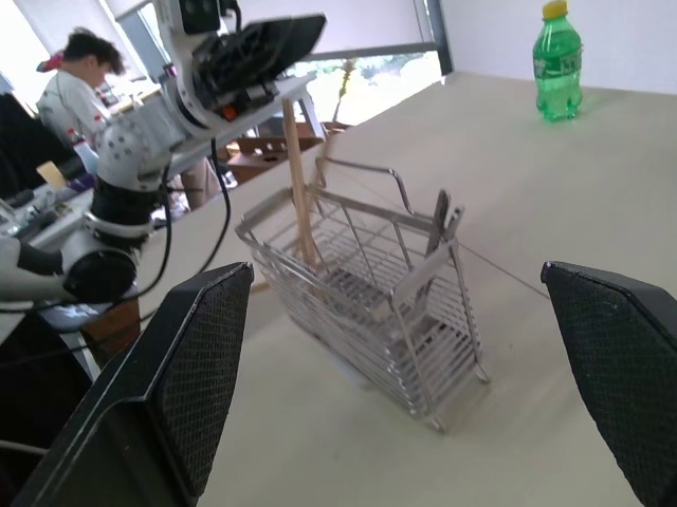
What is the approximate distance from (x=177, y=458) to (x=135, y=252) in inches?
15.57

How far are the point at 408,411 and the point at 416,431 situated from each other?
0.053 feet

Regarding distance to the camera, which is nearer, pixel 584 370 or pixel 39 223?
pixel 584 370

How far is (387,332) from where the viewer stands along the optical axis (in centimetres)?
26.3

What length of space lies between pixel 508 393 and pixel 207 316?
30.3cm

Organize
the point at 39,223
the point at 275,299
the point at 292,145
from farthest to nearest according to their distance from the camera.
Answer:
the point at 39,223 → the point at 275,299 → the point at 292,145

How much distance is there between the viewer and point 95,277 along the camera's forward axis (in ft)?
1.280

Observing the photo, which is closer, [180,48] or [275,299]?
[180,48]

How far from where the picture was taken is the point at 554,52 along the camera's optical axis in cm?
56.1

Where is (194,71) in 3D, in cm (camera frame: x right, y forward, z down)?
(-10.4, 30.7, -13.4)

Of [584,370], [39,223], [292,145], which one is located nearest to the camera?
[584,370]

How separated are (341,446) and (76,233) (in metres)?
0.317

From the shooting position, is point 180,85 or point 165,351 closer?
point 165,351

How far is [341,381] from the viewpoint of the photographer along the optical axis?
0.380 metres

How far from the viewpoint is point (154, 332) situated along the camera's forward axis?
0.067 m

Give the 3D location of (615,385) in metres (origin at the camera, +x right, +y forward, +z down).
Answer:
(0.051, 0.077, 0.024)

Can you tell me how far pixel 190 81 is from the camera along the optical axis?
1.022ft

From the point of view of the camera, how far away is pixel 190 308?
0.231 ft

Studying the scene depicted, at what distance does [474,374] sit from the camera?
33.0 centimetres

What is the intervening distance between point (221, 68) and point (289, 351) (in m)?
0.272

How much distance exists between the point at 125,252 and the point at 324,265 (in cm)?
20.2

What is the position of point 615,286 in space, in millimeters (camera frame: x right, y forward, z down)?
(50, 75, 6)

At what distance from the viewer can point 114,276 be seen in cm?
40.0
